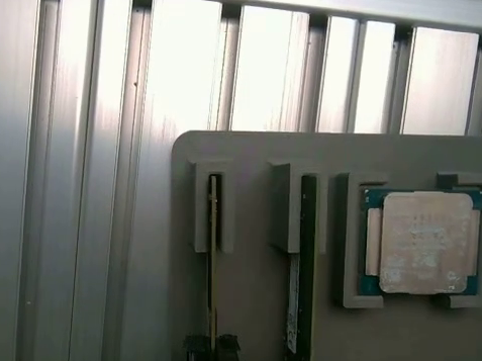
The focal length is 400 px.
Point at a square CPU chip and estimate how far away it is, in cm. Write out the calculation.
Position in the image: (424, 242)
Edge pixels: (366, 242), (477, 243)
Span in pixels = sqrt((477 - 366)**2 + (243 - 242)**2) = 111 px
Physical span ~ 4.9 cm
Depth = focal length * physical span / span in pixels = 400 * 4.9 / 111 = 17.7 cm
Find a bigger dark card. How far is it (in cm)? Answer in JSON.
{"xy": [306, 272], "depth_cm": 15.5}
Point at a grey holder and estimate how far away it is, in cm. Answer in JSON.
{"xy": [266, 150], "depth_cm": 17.6}
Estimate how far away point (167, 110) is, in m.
0.178
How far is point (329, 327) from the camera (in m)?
0.180
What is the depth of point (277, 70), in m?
0.180
